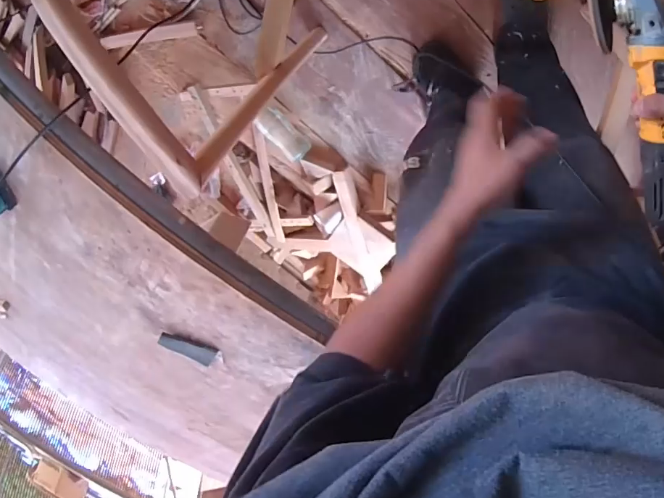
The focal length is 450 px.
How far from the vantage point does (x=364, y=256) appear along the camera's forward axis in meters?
1.451

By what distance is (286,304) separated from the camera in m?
0.736

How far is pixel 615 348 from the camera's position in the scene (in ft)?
0.852

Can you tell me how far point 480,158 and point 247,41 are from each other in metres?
0.970

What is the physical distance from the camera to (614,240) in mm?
504

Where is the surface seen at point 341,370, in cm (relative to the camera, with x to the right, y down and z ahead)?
(0.6, 10.9, 39.7)

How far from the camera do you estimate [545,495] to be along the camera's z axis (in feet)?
0.429

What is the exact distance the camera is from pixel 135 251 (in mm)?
670

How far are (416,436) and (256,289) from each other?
55.6 cm

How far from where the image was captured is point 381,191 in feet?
4.588

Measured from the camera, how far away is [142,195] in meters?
0.631

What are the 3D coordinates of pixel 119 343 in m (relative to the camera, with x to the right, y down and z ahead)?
(-0.494, 0.202, 0.910)

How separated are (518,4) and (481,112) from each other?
0.711m

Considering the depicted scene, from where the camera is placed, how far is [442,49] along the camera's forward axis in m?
1.048

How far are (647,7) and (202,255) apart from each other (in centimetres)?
64.6

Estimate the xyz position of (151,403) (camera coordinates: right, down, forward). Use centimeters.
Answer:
(-51.9, 40.4, 110.6)
